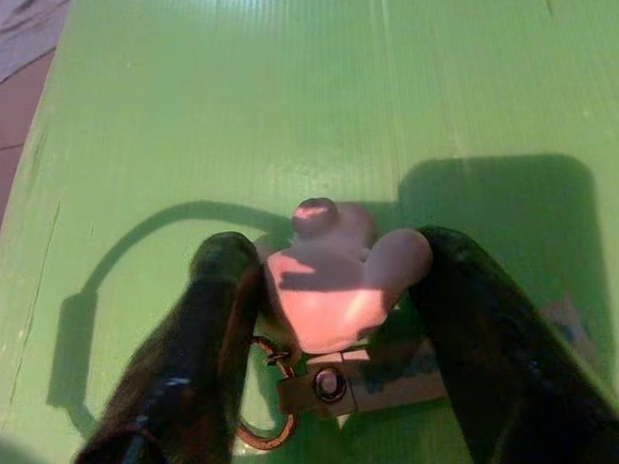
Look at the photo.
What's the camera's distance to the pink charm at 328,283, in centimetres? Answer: 8.9cm.
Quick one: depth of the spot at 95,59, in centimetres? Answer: 16.2cm.
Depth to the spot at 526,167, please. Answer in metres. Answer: 0.112m.
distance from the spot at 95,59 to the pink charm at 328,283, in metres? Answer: 0.142m.
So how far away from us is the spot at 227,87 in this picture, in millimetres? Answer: 138mm.
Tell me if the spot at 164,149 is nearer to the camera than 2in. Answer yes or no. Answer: No.
